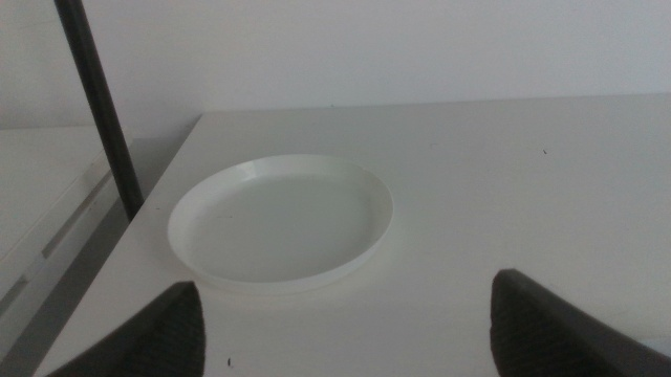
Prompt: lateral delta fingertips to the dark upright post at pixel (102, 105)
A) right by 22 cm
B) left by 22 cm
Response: B

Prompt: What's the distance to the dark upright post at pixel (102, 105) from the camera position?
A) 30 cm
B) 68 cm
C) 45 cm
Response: C

